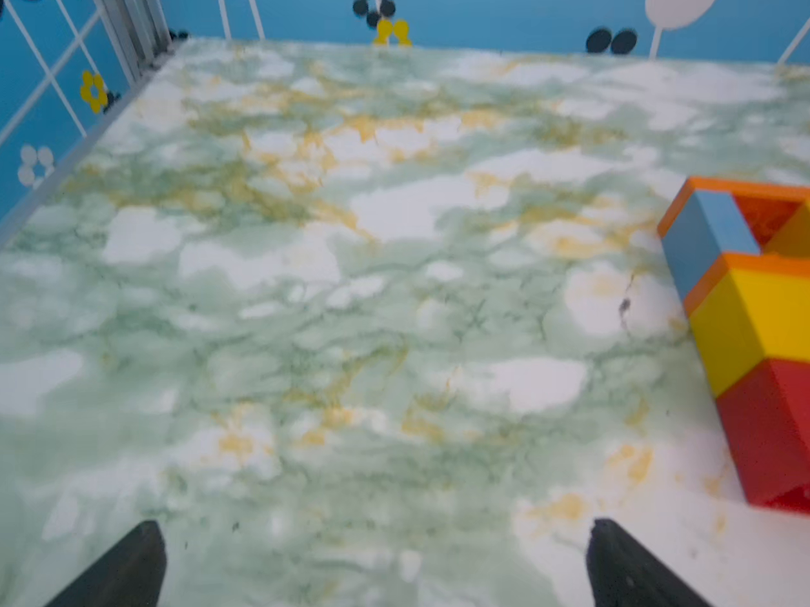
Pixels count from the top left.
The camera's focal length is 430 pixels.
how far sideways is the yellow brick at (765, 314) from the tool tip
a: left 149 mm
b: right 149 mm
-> b
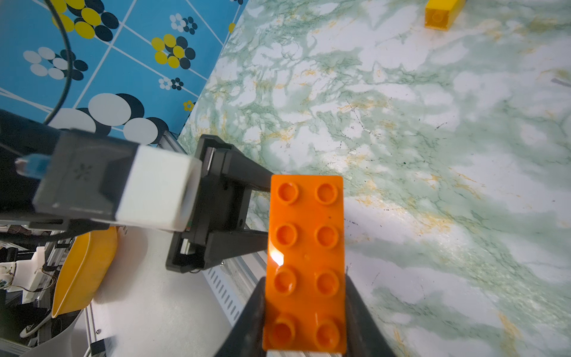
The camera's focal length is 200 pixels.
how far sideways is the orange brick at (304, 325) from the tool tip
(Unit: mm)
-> left 2 mm
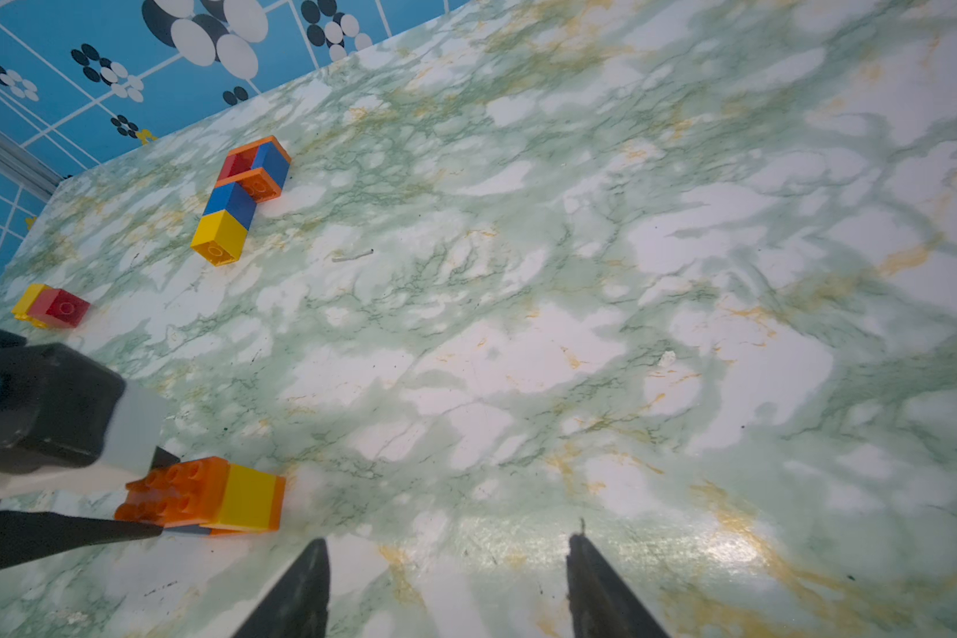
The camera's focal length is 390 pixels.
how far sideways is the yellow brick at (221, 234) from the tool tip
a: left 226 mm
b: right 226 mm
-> a
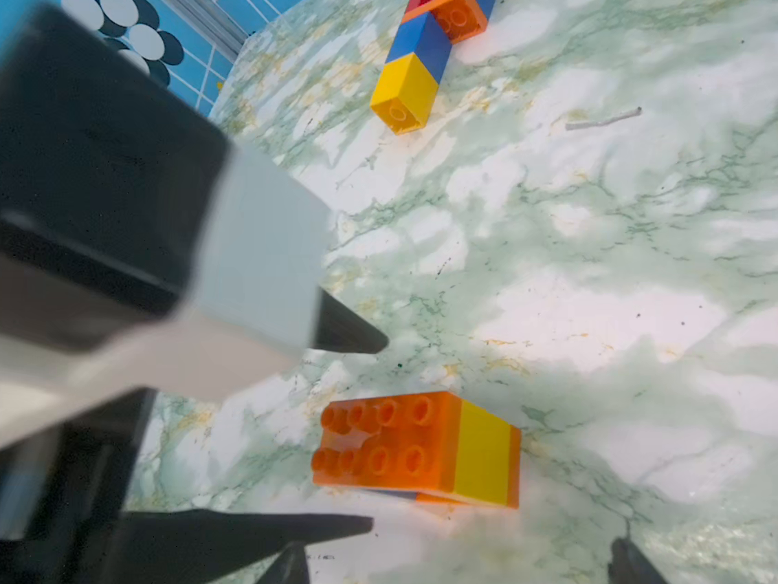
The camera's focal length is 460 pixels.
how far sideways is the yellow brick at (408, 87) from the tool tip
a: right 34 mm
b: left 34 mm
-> b
